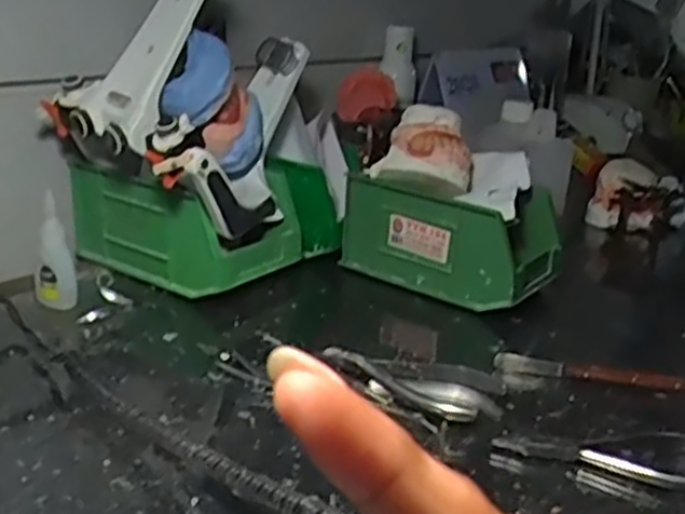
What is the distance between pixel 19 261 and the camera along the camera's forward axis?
64.4cm

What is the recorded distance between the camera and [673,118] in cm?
144.6

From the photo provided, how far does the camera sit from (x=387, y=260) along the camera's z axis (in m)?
0.669

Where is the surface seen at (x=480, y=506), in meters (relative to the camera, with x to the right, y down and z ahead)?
(0.024, 0.043, 0.134)

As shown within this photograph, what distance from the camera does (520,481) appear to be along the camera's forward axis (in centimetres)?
41.9

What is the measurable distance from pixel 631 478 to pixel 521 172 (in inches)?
11.32

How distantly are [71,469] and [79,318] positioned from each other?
0.184 metres

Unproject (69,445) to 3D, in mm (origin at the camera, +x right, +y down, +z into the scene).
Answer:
(-147, 101, 431)

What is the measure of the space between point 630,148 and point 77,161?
925 millimetres

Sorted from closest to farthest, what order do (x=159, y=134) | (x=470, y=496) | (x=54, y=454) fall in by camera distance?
(x=470, y=496) < (x=54, y=454) < (x=159, y=134)

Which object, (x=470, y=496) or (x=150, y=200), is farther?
(x=150, y=200)

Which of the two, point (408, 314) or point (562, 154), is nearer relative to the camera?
point (408, 314)

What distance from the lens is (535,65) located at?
47.16 inches

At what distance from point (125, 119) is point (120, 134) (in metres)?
0.012

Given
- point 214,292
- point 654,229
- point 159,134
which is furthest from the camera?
point 654,229

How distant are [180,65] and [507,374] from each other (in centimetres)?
31.3

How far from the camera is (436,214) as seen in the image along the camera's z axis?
629 millimetres

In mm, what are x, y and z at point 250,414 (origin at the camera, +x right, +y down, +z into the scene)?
(-54, 93, 470)

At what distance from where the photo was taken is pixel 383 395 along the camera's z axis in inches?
19.39

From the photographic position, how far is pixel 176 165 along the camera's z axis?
532 millimetres

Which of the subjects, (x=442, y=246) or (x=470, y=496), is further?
(x=442, y=246)

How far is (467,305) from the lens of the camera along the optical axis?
62.6 cm

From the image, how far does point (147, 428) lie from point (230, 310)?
7.84 inches
